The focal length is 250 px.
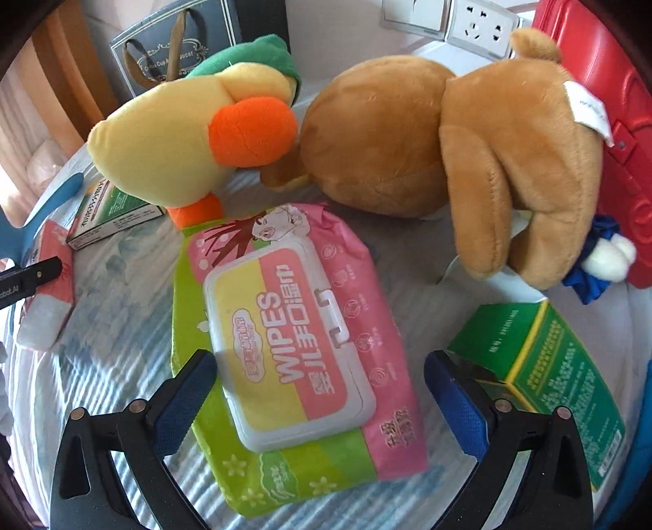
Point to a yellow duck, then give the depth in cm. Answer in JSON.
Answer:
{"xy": [183, 135], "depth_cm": 8.7}

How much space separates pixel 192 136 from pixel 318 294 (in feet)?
0.305

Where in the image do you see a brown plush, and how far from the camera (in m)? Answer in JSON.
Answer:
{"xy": [448, 143], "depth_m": 0.079}

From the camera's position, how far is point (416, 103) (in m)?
0.085

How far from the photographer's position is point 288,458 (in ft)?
0.273

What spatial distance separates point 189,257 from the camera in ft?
0.404

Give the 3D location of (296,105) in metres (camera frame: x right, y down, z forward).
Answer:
(-0.028, -0.197, 0.239)

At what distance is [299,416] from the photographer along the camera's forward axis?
0.088 metres

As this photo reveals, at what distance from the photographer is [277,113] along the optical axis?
0.313 feet

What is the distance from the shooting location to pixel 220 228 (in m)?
0.132

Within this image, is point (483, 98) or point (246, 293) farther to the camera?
point (246, 293)

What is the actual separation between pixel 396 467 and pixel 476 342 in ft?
0.235

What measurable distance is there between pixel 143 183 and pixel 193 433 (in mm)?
140

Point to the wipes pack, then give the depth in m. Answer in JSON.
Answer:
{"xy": [294, 347], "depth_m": 0.100}

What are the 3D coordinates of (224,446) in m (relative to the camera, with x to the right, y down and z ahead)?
(-0.042, 0.074, 0.086)

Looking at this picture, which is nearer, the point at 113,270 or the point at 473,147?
the point at 473,147

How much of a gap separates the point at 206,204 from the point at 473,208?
0.141 meters

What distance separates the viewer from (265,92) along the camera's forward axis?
9.3 centimetres

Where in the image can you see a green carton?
[550,375]

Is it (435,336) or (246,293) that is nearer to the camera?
(246,293)

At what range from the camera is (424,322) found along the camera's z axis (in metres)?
0.136
